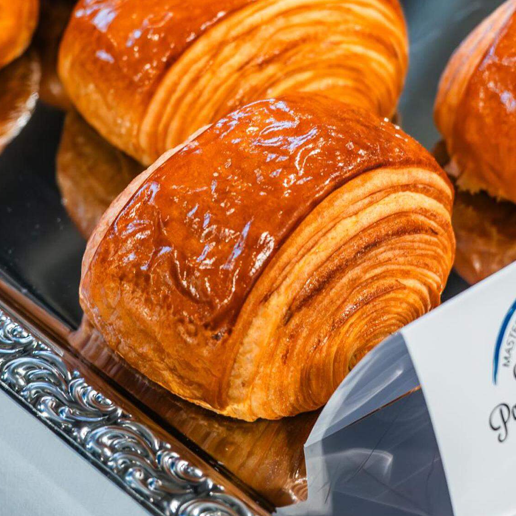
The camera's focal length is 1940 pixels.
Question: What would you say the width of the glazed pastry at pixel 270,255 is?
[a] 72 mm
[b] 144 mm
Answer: a

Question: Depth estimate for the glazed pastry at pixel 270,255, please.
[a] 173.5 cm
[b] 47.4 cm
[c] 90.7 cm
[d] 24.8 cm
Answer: b

